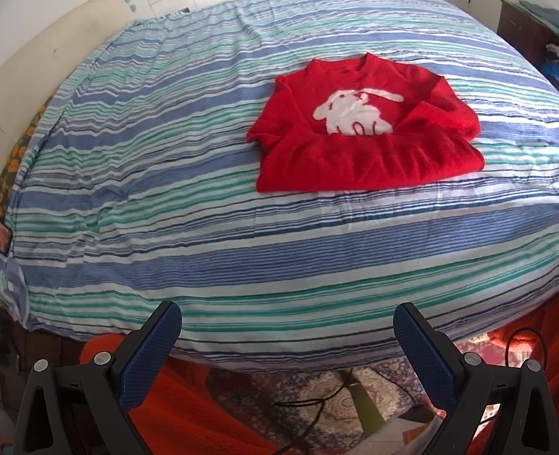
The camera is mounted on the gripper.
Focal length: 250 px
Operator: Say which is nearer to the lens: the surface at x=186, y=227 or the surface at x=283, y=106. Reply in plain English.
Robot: It looks like the surface at x=186, y=227 is nearer.
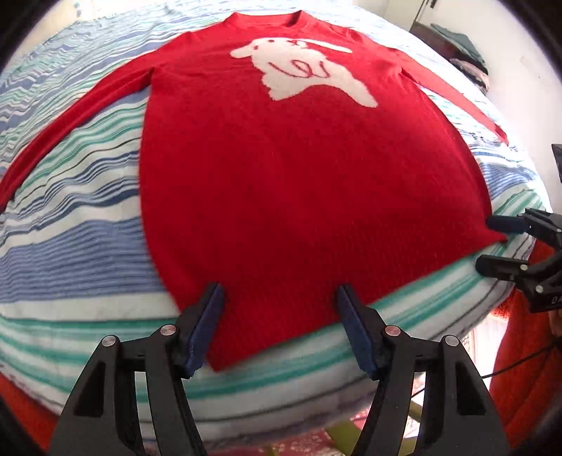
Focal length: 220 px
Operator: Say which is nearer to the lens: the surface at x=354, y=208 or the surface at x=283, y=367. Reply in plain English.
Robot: It looks like the surface at x=283, y=367 is nearer.
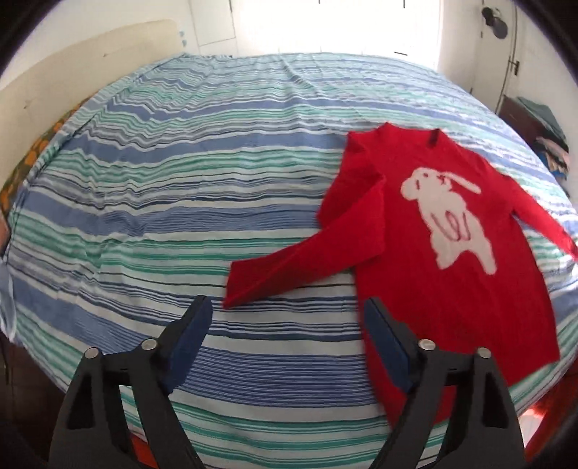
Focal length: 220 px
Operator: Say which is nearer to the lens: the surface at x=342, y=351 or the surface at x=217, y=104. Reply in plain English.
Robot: It looks like the surface at x=342, y=351 is nearer.
